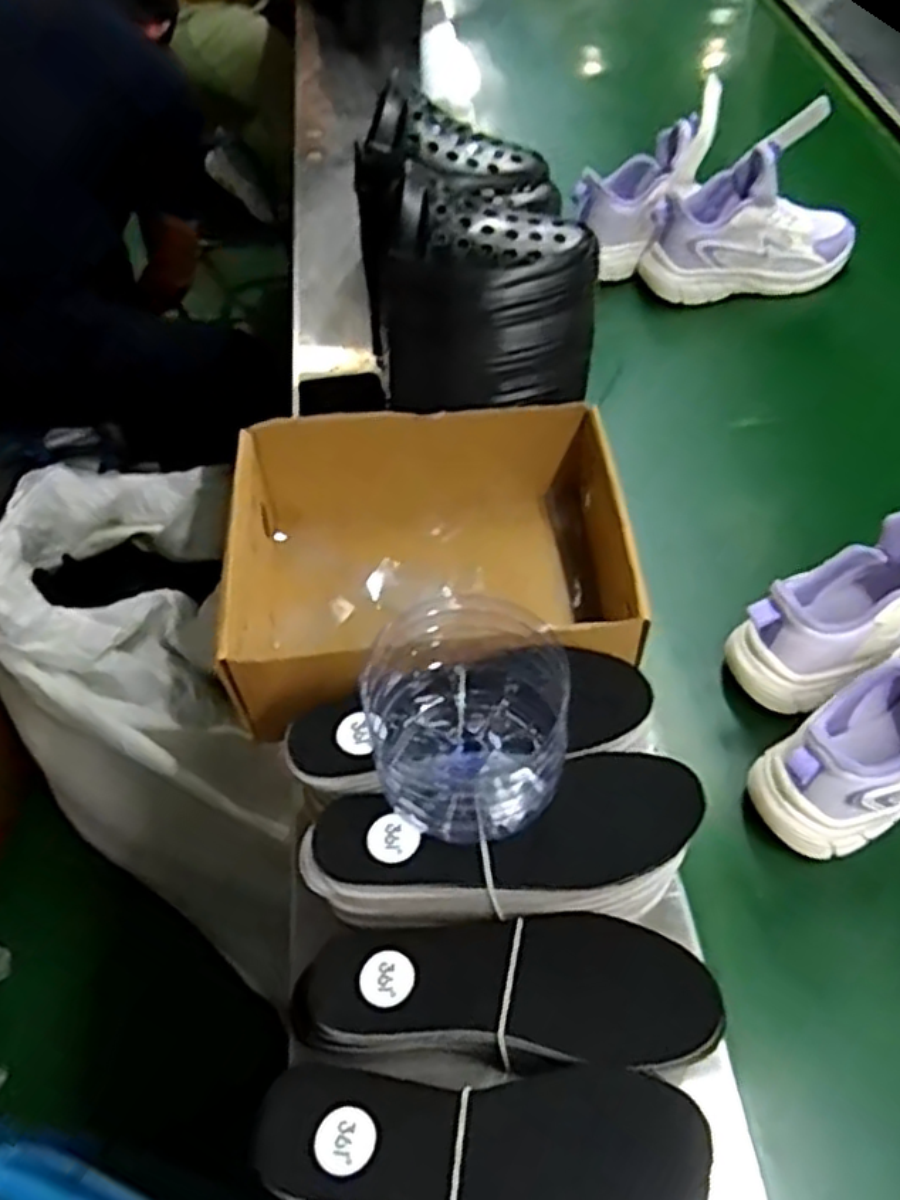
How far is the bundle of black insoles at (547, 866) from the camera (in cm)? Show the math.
Edge pixels: (299, 843), (693, 835)
Real size parallel to the image plane ≈ 21.9 cm
Size in the image = √((693 - 299)² + (843 - 835)²) = 394 px
Focal length ≈ 900 px
Depth = focal length × real size / size in the image = 900 × 21.9 / 394 = 50.0 cm
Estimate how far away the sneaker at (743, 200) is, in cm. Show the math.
Edge pixels: (826, 96), (656, 296)
Real size parallel to the image plane ≈ 28.4 cm
Size in the image = √((826 - 656)² + (296 - 96)²) = 262 px
Depth = focal length × real size / size in the image = 900 × 28.4 / 262 = 97.6 cm
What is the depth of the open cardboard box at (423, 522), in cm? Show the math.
Edge pixels: (218, 591), (648, 591)
Real size parallel to the image plane ≈ 31.5 cm
Size in the image = 648 - 218 = 430 px
Depth = focal length × real size / size in the image = 900 × 31.5 / 430 = 65.9 cm
